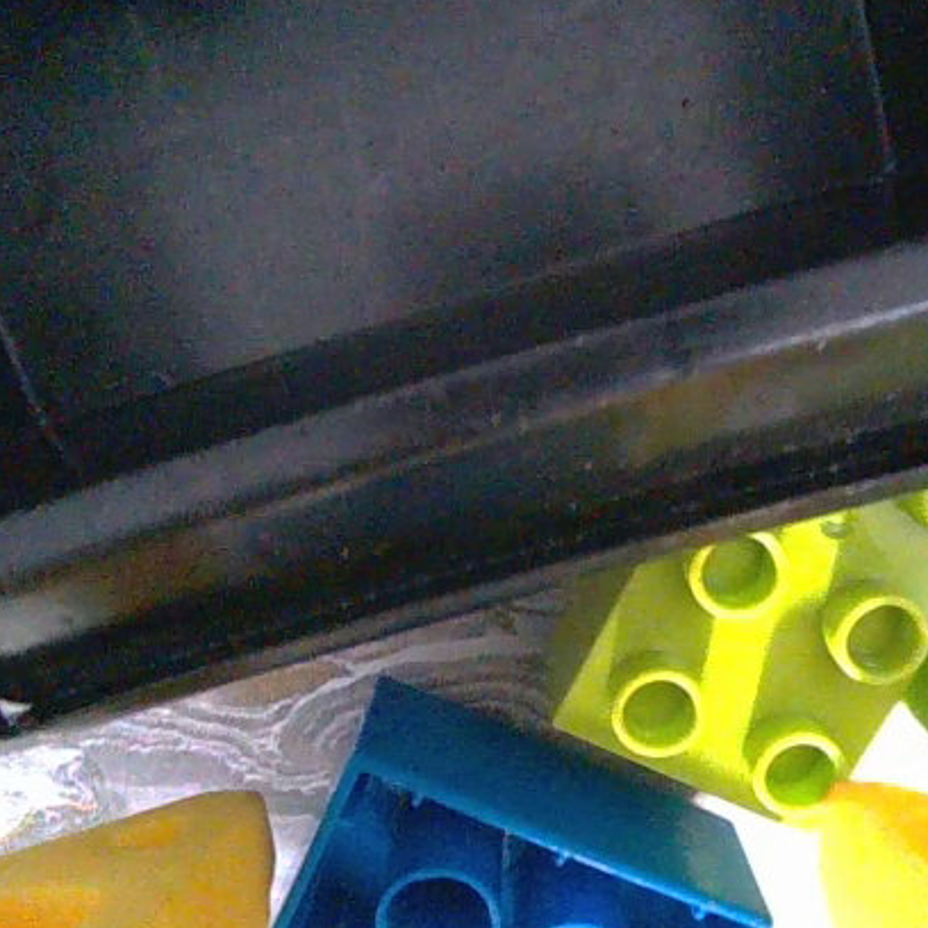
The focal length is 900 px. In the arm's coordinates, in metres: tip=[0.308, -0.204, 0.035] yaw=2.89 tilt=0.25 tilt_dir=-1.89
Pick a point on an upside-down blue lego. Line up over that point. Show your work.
Upside-down blue lego: at (519, 865)
Where the gripper would land: (542, 837)
Offset right in the picture ≈ -0.003 m
Offset up in the picture ≈ -0.010 m
Picture right, in the arm's axes = (cos(yaw), sin(yaw)) = (cos(2.89), sin(2.89)) = (-0.969, 0.249)
Picture up, in the arm's axes = (-sin(yaw), cos(yaw)) = (-0.249, -0.969)
Move = offset right × picture right + offset up × picture up = -0.003 × (-0.969, 0.249) + (-0.010) × (-0.249, -0.969) = (0.005, 0.009) m
Goal = tip + move = (0.308, -0.204) + (0.005, 0.009) = (0.313, -0.195) m
Distance to move = √(0.005² + 0.009²) = 0.010 m
Lined up already (within 0.02 m)? 0.010 < 0.02, so yes
